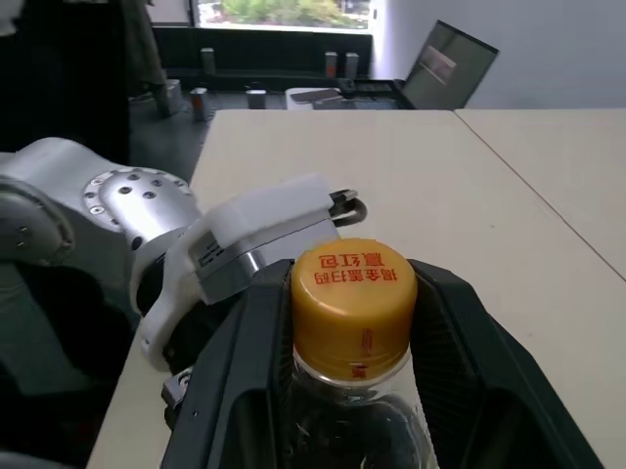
Prompt: Can you see a yellow-orange cap? Yes or no?
Response: yes

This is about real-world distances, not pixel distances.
Prompt: what is distance between point x=135, y=307 and point x=507, y=343
Response: Best guess: 7.5 in.

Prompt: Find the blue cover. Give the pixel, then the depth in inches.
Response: I'd need a view that shows the blue cover, and this one doesn't.

Prompt: depth from camera for point x=538, y=226
Response: Somewhere near 15.0 in.

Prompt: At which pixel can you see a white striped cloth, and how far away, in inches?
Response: This photo doesn't show any white striped cloth.

